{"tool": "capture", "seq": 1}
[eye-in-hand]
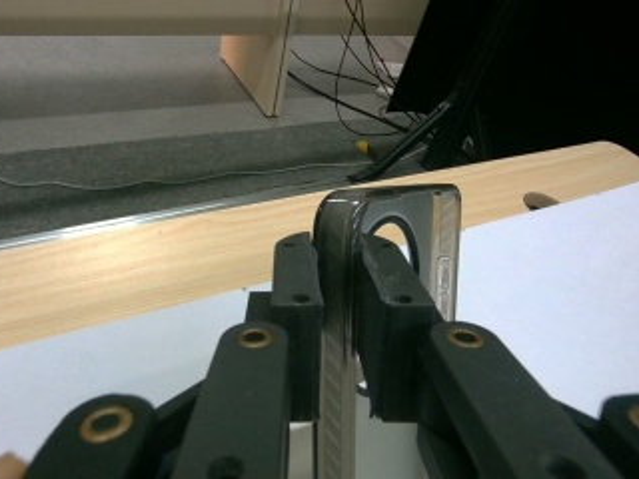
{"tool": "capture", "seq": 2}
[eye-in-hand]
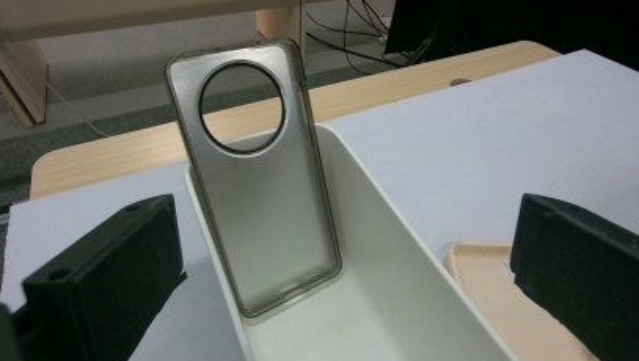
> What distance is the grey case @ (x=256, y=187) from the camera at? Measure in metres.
0.21 m
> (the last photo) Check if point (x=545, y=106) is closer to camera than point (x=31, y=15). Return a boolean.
true
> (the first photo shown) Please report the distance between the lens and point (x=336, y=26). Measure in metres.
1.56 m
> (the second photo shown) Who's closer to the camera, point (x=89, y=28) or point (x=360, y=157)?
point (x=360, y=157)
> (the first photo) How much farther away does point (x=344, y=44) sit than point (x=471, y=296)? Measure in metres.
2.05 m
